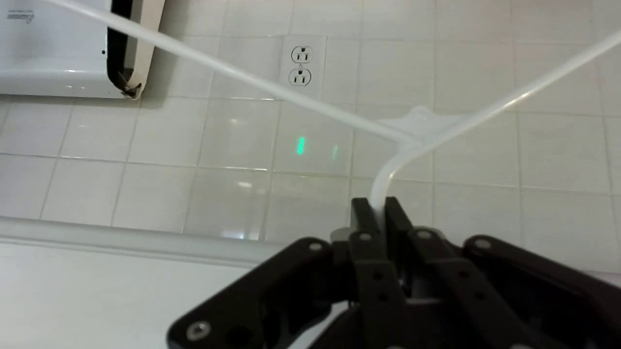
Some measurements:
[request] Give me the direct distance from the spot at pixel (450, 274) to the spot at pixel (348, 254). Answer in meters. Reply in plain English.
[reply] A straight line from the spot at pixel (450, 274) to the spot at pixel (348, 254) would be 0.036 meters long.
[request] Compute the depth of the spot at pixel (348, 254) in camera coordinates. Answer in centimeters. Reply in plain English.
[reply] The spot at pixel (348, 254) is at a depth of 12.2 centimeters.
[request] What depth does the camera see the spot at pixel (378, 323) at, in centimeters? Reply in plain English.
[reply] The range from the camera to the spot at pixel (378, 323) is 7.8 centimeters.
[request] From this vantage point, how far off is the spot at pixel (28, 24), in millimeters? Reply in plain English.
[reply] From the viewpoint of this photo, the spot at pixel (28, 24) is 475 millimeters away.
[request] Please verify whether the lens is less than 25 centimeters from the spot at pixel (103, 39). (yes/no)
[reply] no
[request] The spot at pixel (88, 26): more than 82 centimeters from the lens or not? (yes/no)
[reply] no
